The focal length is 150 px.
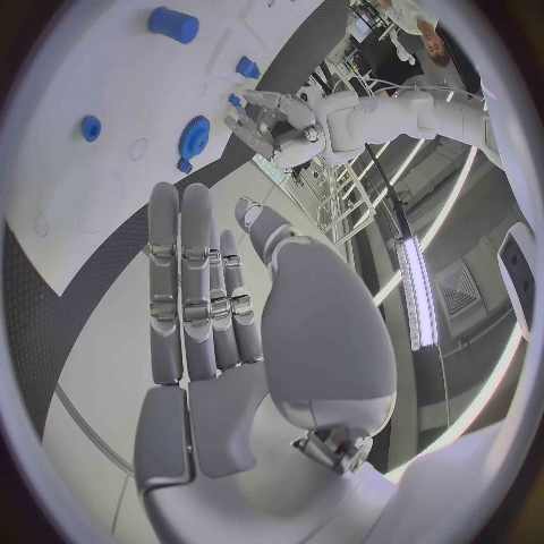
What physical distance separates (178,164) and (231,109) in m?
0.134

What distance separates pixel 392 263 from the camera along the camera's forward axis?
1698mm

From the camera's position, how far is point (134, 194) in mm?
153

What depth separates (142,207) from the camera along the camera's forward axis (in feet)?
0.623

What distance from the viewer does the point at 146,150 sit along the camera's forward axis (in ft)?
0.424

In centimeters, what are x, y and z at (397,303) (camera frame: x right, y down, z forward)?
(159.6, 30.8, 144.4)

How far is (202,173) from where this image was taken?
13.27 inches

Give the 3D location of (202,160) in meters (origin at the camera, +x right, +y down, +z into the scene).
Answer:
(-0.139, -0.194, 0.282)

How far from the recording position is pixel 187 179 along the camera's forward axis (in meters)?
0.285

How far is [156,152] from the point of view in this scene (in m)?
0.148

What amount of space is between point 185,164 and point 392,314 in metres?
2.156

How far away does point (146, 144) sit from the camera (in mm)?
123

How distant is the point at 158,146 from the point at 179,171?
0.295ft

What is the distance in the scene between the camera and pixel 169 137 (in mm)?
151

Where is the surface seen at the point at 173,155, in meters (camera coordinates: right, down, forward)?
(-0.144, -0.145, 0.186)
